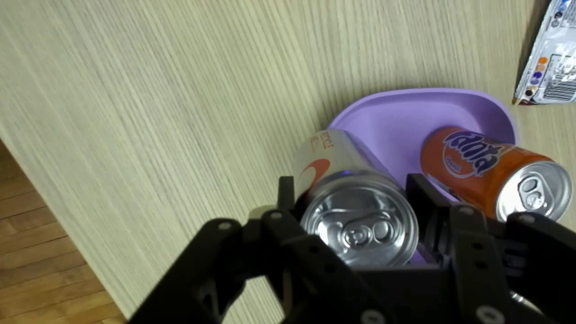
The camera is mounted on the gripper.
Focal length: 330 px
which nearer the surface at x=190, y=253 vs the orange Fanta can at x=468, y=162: surface at x=190, y=253
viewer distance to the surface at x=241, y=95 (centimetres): 28.7
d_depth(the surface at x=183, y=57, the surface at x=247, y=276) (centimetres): 15.5
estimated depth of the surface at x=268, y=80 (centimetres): 28.4
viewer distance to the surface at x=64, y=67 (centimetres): 26.9
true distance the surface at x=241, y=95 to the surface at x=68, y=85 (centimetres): 14.2
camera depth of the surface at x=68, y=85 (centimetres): 27.4
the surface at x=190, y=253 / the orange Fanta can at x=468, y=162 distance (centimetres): 21.9
